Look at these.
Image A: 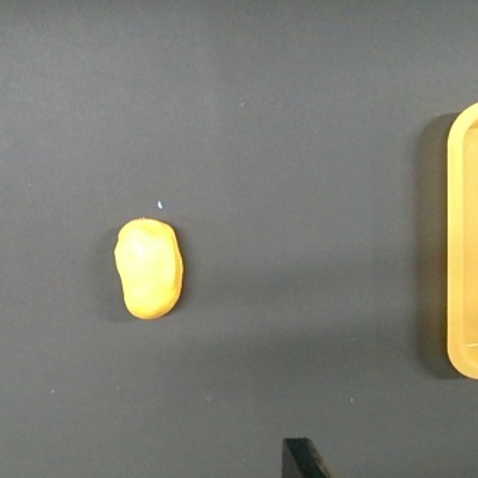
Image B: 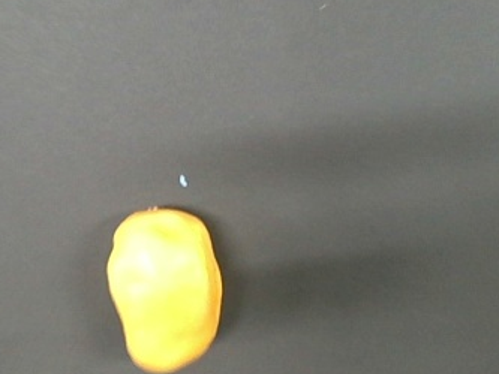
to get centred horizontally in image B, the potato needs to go right.
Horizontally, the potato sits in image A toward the left.
